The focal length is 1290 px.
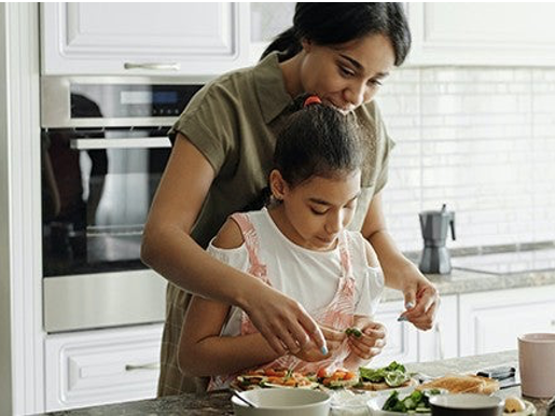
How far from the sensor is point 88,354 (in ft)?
12.2

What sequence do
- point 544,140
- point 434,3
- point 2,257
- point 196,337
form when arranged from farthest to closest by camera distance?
point 544,140
point 434,3
point 2,257
point 196,337

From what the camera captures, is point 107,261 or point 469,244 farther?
point 469,244

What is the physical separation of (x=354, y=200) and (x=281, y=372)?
0.36 metres

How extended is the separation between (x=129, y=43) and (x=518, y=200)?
1.91 metres

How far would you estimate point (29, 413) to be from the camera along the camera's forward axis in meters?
3.67

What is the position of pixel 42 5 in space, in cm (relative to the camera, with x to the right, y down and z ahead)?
(-65, -56, 358)

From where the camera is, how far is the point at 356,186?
91.9 inches

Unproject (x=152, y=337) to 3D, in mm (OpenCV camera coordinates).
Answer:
(-366, 381, 3798)

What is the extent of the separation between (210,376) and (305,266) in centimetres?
27

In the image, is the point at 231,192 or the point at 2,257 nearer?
the point at 231,192

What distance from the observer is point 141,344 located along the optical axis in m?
3.78

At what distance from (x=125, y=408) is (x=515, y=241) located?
10.2 ft

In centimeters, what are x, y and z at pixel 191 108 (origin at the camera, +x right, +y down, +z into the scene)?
(-16, -19, 245)

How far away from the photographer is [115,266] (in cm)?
379

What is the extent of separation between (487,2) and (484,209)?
0.89 m

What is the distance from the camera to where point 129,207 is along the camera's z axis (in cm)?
381

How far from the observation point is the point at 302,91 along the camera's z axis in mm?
2558

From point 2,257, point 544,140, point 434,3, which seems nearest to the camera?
point 2,257

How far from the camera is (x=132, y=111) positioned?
378 centimetres

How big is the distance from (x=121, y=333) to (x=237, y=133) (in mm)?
1419

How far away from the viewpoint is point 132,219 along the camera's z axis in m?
3.82
